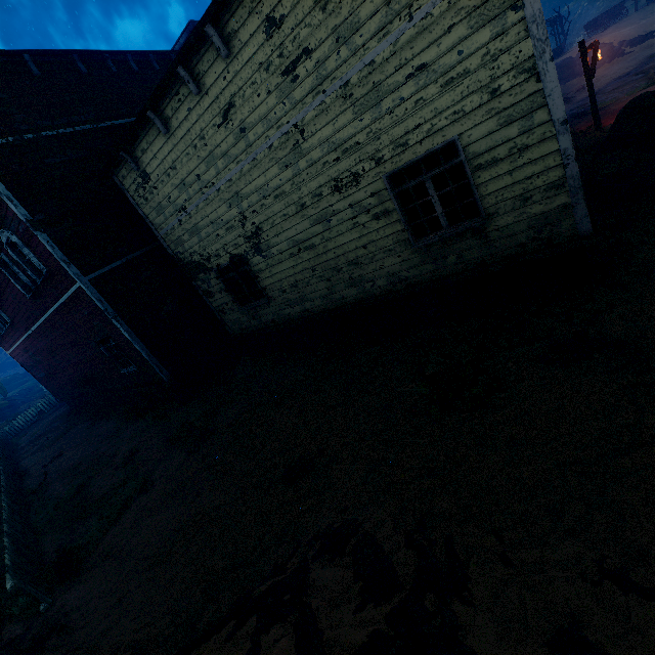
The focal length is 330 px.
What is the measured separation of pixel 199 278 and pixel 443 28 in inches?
343

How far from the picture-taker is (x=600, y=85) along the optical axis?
2216 cm

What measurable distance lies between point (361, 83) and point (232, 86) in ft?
8.92

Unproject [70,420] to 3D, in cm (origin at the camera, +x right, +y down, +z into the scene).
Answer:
(-1536, 553, 1955)

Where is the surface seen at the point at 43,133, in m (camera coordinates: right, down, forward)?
(-8.37, -5.71, 9.65)

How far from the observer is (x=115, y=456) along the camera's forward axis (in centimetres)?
1077

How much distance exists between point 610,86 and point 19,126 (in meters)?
29.6

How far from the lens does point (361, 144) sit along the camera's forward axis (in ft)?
19.8

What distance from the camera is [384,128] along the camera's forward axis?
570cm

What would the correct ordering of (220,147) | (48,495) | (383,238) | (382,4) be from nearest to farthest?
(382,4) → (383,238) → (220,147) → (48,495)

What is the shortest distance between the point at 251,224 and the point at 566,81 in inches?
1493

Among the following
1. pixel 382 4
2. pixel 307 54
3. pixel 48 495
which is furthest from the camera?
pixel 48 495

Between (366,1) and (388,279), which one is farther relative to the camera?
(388,279)

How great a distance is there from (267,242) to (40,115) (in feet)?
26.8

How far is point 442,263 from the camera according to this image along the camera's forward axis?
664cm

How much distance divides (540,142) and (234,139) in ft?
19.0

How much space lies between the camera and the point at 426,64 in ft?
16.2

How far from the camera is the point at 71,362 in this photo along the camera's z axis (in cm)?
1502

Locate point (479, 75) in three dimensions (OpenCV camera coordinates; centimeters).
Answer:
(220, -365, 474)

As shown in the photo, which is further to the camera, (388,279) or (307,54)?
(388,279)

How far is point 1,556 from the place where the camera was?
884cm

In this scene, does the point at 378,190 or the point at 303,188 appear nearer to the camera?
the point at 378,190

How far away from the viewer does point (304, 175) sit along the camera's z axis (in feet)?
22.6
